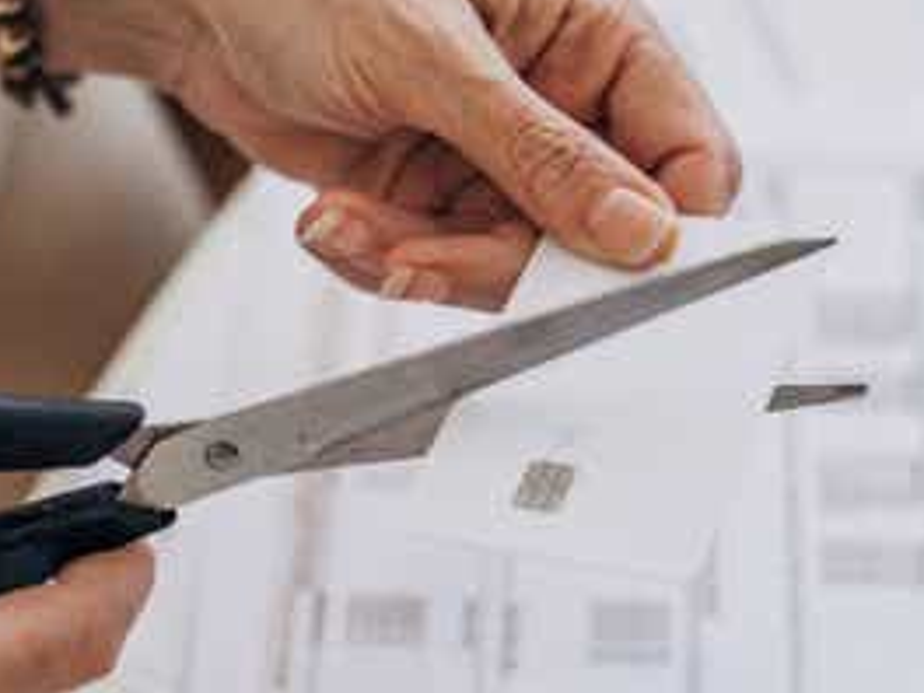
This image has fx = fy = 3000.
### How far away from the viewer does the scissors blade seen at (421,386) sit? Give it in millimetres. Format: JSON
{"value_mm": 491}

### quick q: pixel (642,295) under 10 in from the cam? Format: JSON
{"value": false}

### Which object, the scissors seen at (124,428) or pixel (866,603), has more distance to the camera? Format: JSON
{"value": "pixel (866,603)"}

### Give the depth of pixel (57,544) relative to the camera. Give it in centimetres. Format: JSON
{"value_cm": 46.9}

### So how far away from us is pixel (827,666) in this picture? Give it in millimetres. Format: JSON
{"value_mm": 544}

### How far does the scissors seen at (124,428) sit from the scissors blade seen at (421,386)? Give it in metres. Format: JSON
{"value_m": 0.049}

